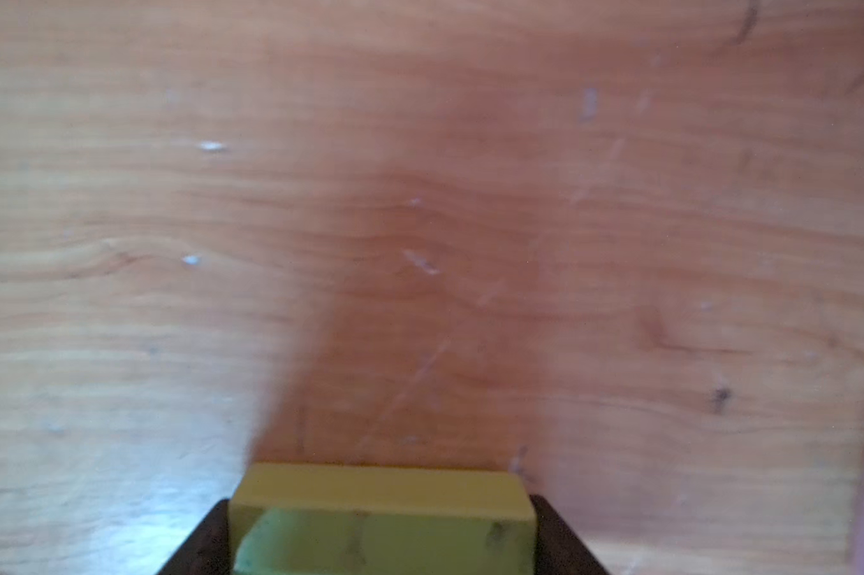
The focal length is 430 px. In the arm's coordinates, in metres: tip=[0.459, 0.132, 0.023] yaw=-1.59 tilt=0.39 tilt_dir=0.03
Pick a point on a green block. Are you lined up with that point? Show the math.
Green block: pixel (379, 572)
Going straight down, the gripper lands at: (386, 525)
Gap right in the image: about -0.001 m
Gap up in the image: about -0.001 m
Image right, in the arm's axes = (cos(yaw), sin(yaw)) = (cos(-1.59), sin(-1.59)) = (-0.019, -1.000)
Image up, in the arm's axes = (-sin(yaw), cos(yaw)) = (1.000, -0.019)
Move = gap right * image right + gap up * image up = -0.001 * (-0.019, -1.000) + (-0.001) * (1.000, -0.019) = (-0.001, 0.001) m
New position = tip + move = (0.459, 0.132) + (-0.001, 0.001) = (0.458, 0.133) m
Distance to move = sqrt((-0.001)^2 + 0.001^2) = 0.001 m
Lined up (within 0.02 m)? 0.001 < 0.02, so yes
